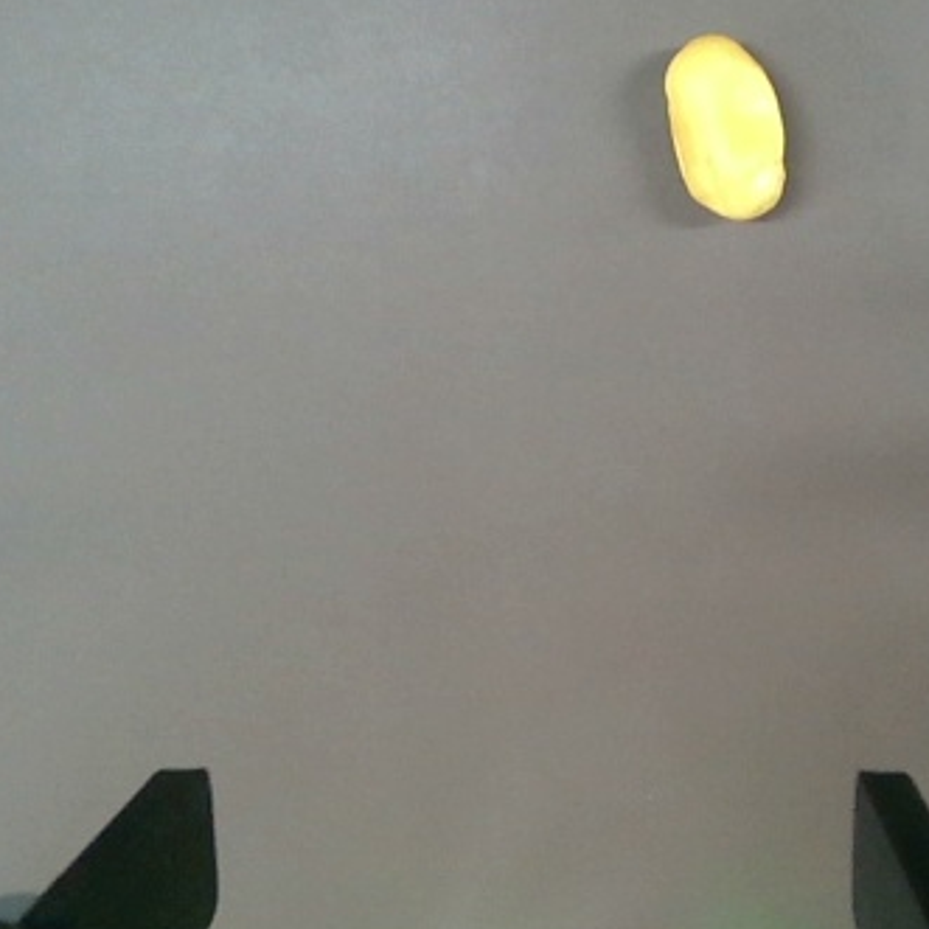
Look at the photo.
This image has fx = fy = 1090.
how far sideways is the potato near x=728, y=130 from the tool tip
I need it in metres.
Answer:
Right: 0.071 metres
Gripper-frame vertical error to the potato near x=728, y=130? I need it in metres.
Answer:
Up: 0.178 metres
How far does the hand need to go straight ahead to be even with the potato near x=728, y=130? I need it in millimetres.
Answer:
388 millimetres
